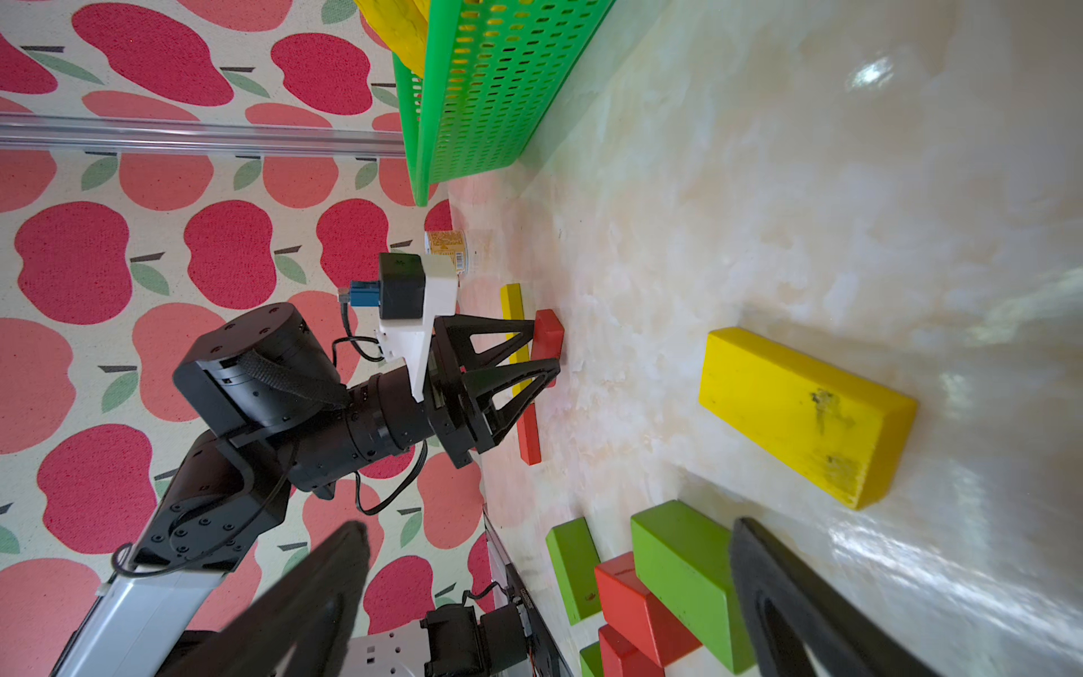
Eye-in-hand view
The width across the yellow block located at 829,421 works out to 3 cm.
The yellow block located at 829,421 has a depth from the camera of 11 cm.
